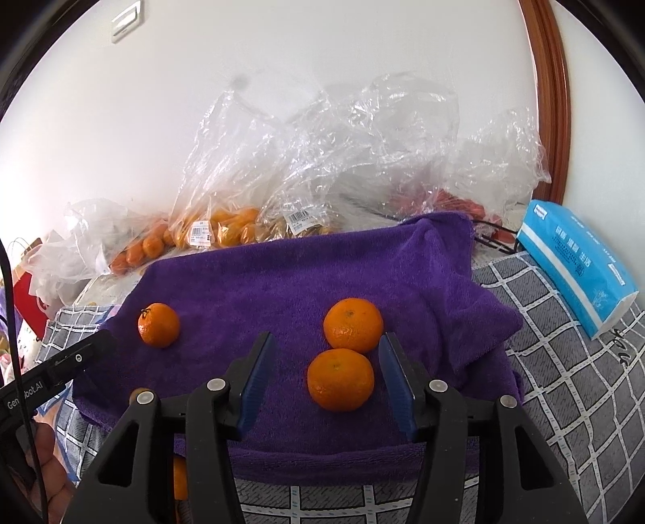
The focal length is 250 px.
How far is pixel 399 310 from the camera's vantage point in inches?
7.75

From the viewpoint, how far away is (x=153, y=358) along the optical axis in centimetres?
18.2

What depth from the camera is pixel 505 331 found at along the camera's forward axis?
0.119 meters

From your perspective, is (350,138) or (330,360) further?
(350,138)

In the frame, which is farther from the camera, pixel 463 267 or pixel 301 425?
pixel 463 267

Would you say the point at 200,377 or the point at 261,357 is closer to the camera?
the point at 261,357

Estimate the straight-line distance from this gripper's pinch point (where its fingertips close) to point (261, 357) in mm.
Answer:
47

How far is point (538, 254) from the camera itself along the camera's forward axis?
196 mm

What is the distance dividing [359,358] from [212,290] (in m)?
0.182

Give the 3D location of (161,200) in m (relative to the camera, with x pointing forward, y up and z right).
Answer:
(0.389, 0.144, -0.322)

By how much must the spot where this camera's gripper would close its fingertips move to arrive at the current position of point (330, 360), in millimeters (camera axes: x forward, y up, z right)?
(10, -14, 1)

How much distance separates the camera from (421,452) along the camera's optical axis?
8.7cm

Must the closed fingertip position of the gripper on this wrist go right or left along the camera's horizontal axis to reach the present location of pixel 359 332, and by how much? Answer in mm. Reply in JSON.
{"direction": "right", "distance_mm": 20}

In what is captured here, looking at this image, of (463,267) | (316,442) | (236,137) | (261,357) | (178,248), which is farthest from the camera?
(178,248)

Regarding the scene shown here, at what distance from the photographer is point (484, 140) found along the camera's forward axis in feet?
0.943

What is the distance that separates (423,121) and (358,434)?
0.253 meters

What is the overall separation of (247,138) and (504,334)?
360mm

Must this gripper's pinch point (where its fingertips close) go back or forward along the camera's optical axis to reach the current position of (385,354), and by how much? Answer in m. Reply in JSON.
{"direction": "back", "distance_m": 0.029}

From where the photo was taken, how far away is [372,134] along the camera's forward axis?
0.695 ft

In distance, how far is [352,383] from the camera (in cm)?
12.8

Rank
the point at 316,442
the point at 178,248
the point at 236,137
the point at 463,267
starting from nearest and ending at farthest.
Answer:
the point at 316,442, the point at 463,267, the point at 236,137, the point at 178,248

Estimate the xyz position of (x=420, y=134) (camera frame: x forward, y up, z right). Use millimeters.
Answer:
(198, 134, 89)

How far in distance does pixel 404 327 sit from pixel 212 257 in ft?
0.683

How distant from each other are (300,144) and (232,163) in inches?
4.22

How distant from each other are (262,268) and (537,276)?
289 mm

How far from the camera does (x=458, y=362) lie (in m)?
0.134

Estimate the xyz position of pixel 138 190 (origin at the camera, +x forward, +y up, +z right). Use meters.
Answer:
(0.374, 0.171, -0.384)
